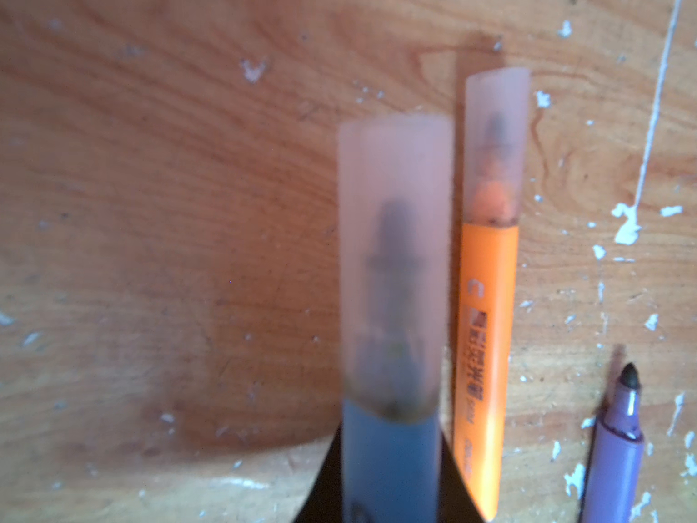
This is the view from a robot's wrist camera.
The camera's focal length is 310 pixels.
gap fingertips the capped orange pen near (486, 355) (cm): 3.7
